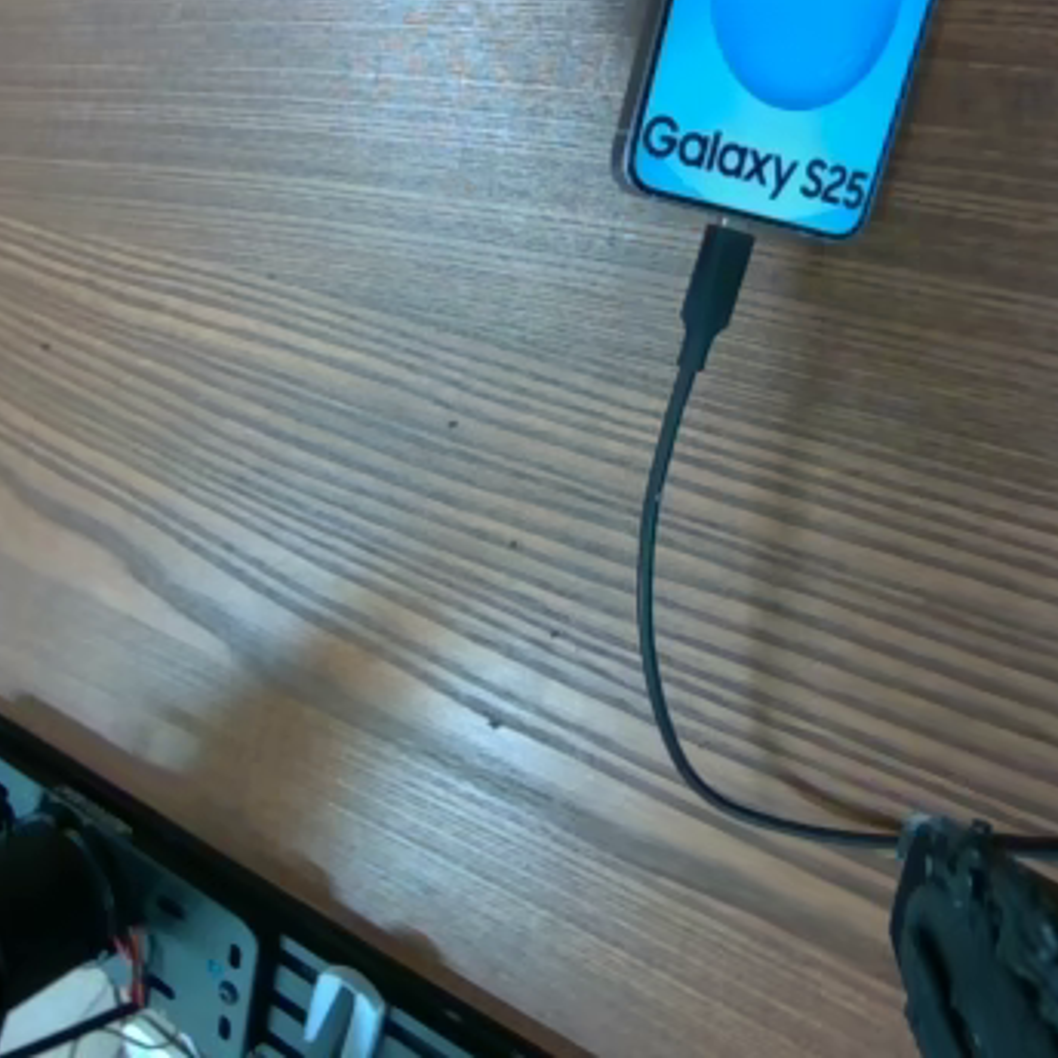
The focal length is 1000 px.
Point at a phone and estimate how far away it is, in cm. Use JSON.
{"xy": [773, 78], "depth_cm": 24.3}
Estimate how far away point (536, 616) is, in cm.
31.5
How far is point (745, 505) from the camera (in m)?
0.275
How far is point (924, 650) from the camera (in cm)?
25.7
